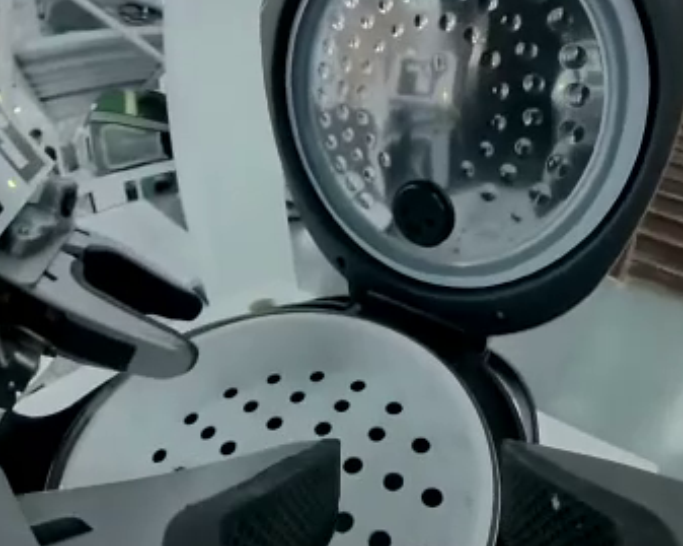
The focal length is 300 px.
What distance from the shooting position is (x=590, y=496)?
41 millimetres

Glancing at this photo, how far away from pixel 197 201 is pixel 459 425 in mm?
887

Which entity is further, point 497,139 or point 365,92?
point 365,92

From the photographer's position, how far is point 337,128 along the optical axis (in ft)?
0.703

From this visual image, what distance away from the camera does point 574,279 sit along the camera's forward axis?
12.2cm

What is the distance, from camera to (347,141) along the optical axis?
213 millimetres

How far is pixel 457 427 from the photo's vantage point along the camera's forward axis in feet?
0.462

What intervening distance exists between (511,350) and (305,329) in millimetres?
1327

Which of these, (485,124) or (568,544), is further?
(485,124)

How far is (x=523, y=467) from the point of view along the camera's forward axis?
0.064 m

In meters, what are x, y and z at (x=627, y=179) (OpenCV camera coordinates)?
(0.120, -0.044, 0.093)

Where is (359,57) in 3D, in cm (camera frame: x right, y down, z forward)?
(0.6, -13.7, 17.5)

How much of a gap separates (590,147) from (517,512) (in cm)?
15.0

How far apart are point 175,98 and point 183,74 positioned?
88 mm

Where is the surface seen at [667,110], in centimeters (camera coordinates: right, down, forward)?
(11.8, -6.7, 6.7)

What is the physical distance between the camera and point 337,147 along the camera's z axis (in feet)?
0.727

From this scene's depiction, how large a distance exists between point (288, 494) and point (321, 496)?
1.8cm

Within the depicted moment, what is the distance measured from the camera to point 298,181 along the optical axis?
0.252 meters

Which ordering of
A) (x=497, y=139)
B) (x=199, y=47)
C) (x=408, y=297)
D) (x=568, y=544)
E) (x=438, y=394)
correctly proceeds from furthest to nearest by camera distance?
(x=199, y=47) > (x=408, y=297) > (x=438, y=394) > (x=497, y=139) > (x=568, y=544)

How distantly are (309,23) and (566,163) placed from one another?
0.614 feet

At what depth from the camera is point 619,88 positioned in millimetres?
83

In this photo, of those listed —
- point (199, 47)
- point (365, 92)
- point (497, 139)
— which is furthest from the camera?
point (199, 47)

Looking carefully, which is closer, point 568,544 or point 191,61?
point 568,544
